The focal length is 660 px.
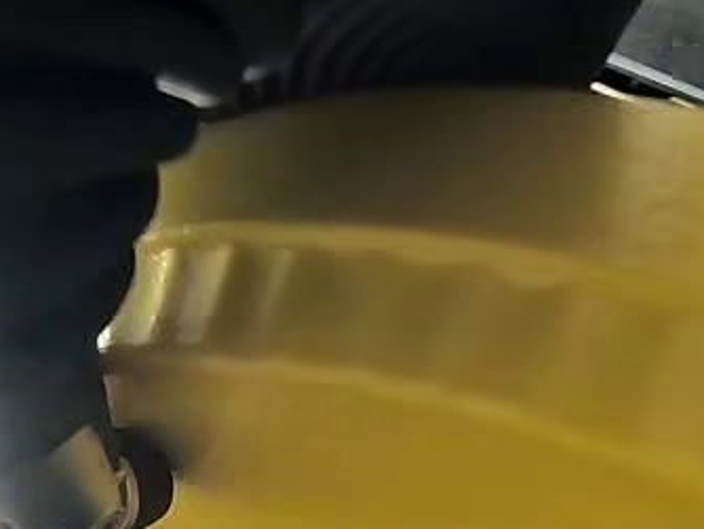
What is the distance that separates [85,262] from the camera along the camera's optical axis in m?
0.064

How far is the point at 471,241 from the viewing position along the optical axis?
71 millimetres

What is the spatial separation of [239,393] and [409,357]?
0.025 metres

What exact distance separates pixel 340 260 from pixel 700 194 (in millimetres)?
36

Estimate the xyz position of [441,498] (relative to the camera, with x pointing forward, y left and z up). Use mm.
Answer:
(82, -12, -30)

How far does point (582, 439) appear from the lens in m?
0.062

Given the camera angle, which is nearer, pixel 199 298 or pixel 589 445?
pixel 589 445

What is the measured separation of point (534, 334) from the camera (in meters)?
0.066

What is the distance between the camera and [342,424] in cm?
7.9

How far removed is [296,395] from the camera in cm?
7.7

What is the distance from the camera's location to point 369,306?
7.4 cm

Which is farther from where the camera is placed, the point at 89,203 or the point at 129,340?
the point at 129,340

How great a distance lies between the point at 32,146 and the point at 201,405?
0.047 metres

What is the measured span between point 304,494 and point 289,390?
2.8cm

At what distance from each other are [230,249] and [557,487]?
47 mm

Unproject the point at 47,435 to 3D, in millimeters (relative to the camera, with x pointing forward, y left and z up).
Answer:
(71, 35, -19)

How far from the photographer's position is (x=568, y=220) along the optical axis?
0.230 feet

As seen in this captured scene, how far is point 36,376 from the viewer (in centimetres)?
6.6

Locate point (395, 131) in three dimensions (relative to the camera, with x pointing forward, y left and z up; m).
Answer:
(0.083, -0.005, 0.015)

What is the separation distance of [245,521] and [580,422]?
0.242 feet
